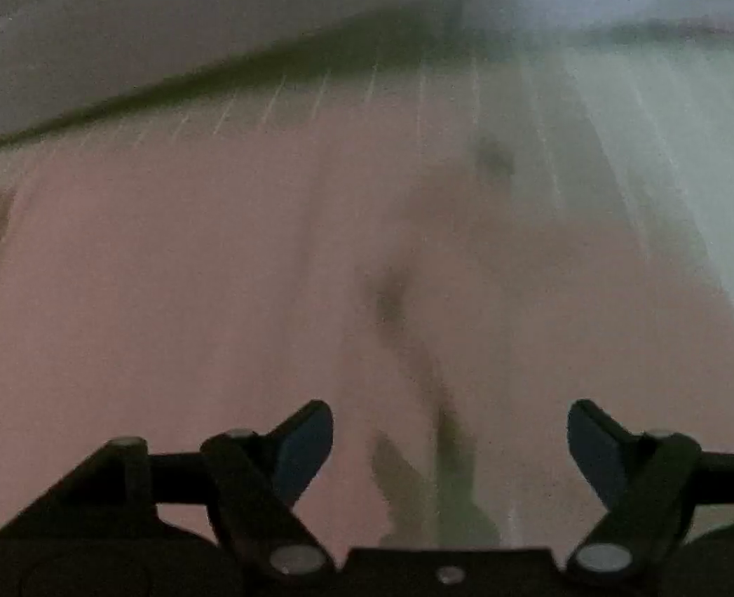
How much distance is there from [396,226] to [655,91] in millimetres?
222

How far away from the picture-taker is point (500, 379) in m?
0.201

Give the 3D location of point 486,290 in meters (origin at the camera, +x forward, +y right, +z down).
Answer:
(0.229, 0.053, -0.004)

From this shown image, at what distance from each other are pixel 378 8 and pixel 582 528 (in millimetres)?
380

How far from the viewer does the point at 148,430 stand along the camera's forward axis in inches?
8.37

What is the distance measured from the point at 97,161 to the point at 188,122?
84 millimetres

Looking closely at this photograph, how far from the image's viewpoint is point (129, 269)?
0.924ft

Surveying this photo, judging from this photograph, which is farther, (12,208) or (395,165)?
(12,208)

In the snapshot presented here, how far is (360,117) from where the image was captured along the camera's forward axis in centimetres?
33.6

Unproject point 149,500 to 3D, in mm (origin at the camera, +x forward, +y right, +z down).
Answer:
(73, -35, 31)

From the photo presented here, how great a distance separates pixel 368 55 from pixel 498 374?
1.007ft

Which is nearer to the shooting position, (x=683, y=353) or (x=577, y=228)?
(x=683, y=353)

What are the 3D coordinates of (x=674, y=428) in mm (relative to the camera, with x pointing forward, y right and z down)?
(173, 116, 52)

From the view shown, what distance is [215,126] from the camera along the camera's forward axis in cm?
36.6

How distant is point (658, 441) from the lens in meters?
0.084

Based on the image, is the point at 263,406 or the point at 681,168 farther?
the point at 681,168

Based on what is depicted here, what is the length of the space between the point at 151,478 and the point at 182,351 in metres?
0.163

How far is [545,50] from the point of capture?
362 millimetres

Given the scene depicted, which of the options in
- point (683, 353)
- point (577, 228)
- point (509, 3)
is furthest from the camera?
point (509, 3)

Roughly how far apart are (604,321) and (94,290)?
271mm

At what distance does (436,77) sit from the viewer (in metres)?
0.357

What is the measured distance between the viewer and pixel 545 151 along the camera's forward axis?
0.285 m

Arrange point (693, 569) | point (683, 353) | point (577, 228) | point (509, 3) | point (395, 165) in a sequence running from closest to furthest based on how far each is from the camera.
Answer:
point (693, 569) → point (683, 353) → point (577, 228) → point (395, 165) → point (509, 3)
